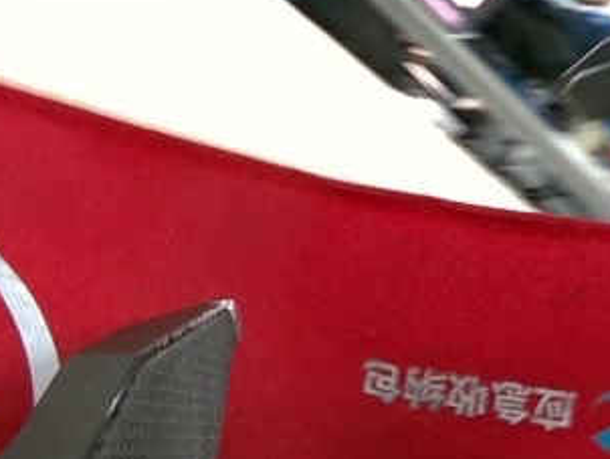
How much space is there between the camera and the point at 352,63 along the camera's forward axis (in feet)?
1.93

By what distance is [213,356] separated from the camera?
98 mm

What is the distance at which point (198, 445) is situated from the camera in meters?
0.09

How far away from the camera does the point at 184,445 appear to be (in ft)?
0.28

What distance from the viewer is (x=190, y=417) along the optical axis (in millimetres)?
89
